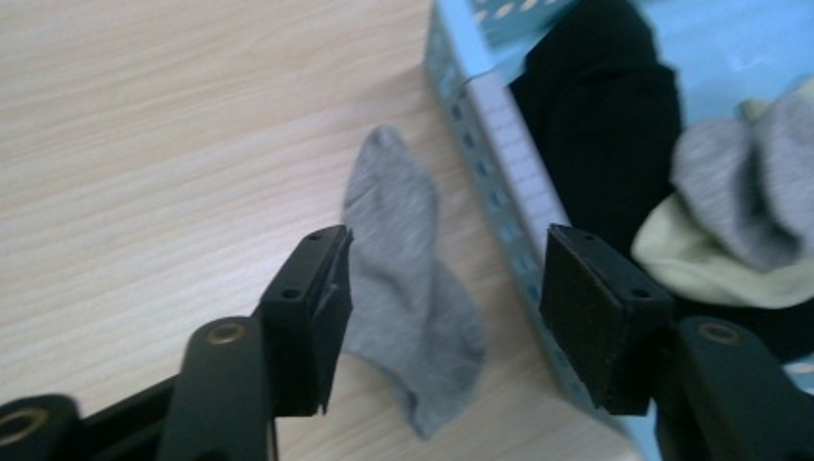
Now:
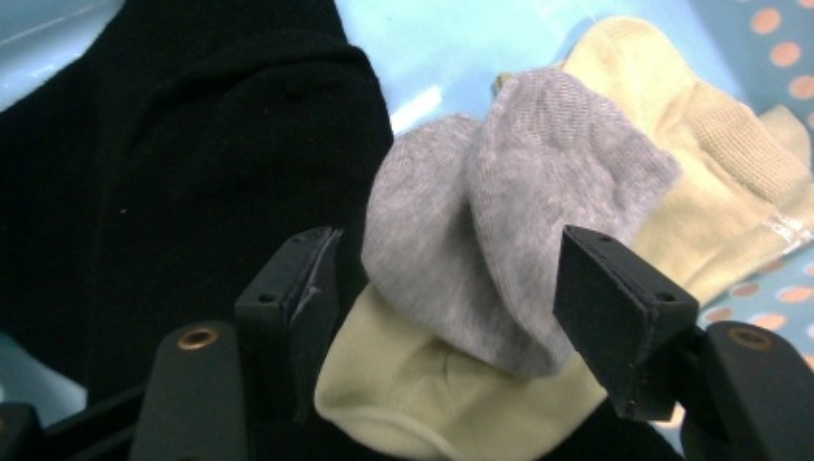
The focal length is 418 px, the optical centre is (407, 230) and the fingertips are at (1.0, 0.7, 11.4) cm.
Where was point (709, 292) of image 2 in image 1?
out of view
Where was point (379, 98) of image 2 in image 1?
[677, 99]
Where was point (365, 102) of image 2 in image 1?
[673, 99]
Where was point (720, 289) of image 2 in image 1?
out of view
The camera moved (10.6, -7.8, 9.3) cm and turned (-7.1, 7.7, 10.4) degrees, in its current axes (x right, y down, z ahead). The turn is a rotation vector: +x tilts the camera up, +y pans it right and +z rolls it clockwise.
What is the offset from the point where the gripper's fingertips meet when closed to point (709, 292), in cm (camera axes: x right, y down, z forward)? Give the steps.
Same point in image 1: out of view, so can't triangulate
Estimated depth ≈ 14.4 cm
Right of the camera = (x - centre x) * depth / focal length = (709 - 407) * 14.4 / 418 = 10.4 cm
Down from the camera = (y - centre y) * depth / focal length = (292 - 230) * 14.4 / 418 = 2.1 cm
From the fingertips = (right, down, depth) - fingertips = (10.4, 2.1, 14.4) - (1.0, 0.7, 11.4) = (9.4, 1.4, 3.0) cm
Between the fingers? no
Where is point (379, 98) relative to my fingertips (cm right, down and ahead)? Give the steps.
Same point in image 1: (677, 99)
Lens distortion: small
Without the rotation = (677, 99) rotated by (7.1, -7.7, -10.4) degrees = (584, 10)
Disparity in x = 584 - 379 = 205 px
Pixels from centre = 584 - 407 = 177 px
Depth = (focal length * move right - pixels from centre * move ahead) / disparity = (418 * 10.6 - 177 * 9.3) / 205 = (4430.8 - 1646.1) / 205 = 2784.7 / 205 = 13.6 cm
Right of the camera = (x - centre x) * depth / focal length = (379 - 407) * 13.6 / 418 = -0.9 cm
Down from the camera = (y - centre y) * depth / focal length = (98 - 230) * 13.6 / 418 = -4.3 cm
From the fingertips = (right, down, depth) - fingertips = (-0.9, -4.3, 13.6) - (1.0, 0.7, 11.4) = (-1.9, -5.0, 2.2) cm
Between the fingers? no
